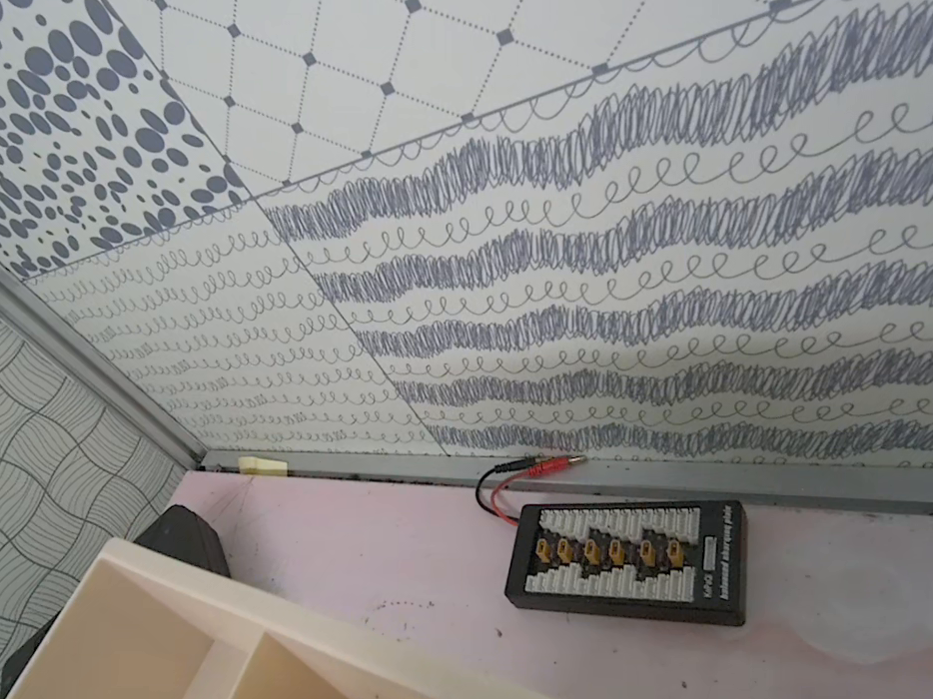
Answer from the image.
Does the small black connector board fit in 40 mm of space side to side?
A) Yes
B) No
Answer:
B
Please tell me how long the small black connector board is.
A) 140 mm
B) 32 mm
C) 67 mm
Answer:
A
